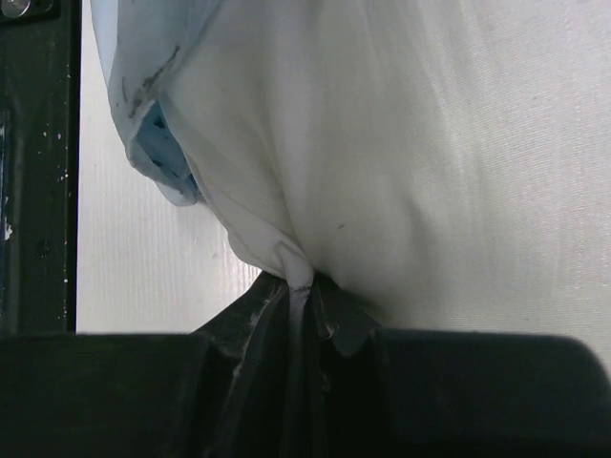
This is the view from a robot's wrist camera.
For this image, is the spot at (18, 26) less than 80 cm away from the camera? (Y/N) Y
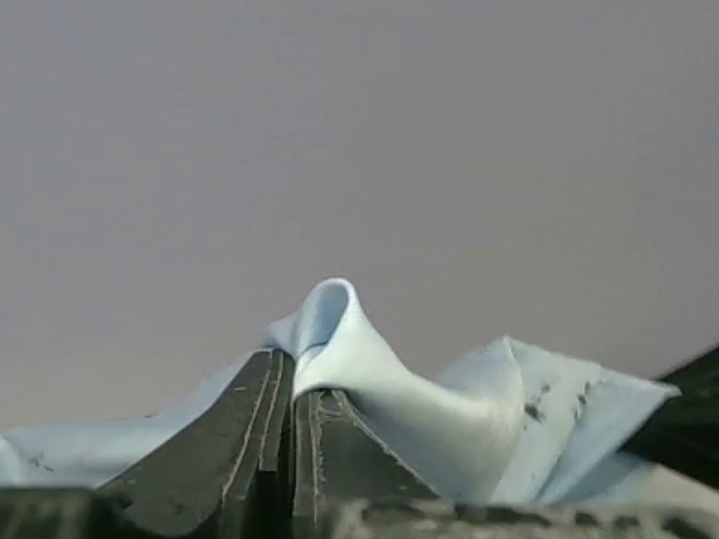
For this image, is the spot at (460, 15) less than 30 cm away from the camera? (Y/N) N
